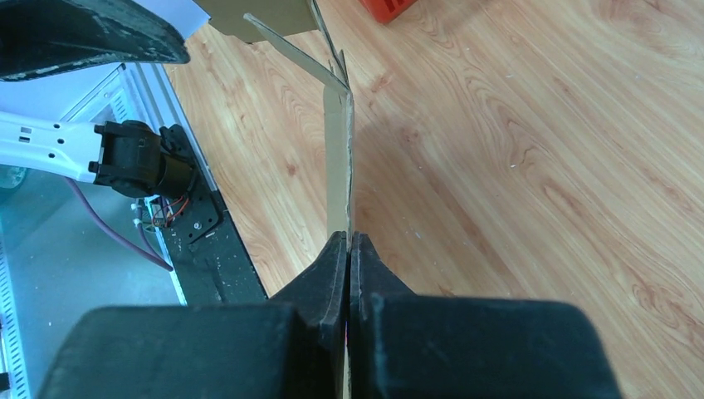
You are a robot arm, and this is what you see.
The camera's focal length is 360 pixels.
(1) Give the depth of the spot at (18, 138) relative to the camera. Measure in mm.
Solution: 375
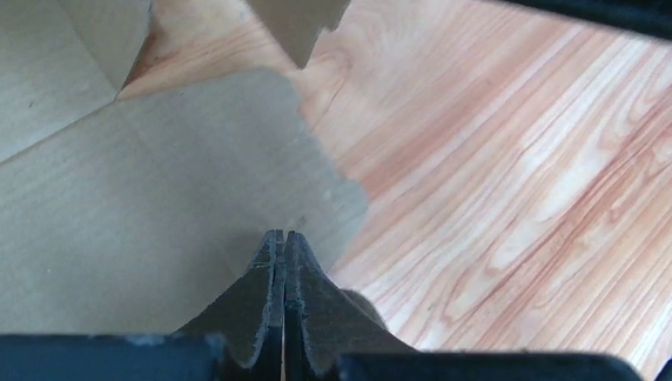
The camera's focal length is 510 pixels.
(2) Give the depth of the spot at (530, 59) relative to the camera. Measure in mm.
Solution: 210
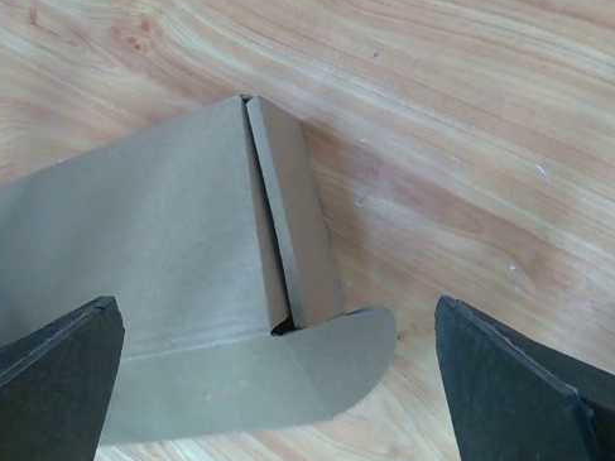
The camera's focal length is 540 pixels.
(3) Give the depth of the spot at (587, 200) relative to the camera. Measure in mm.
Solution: 215
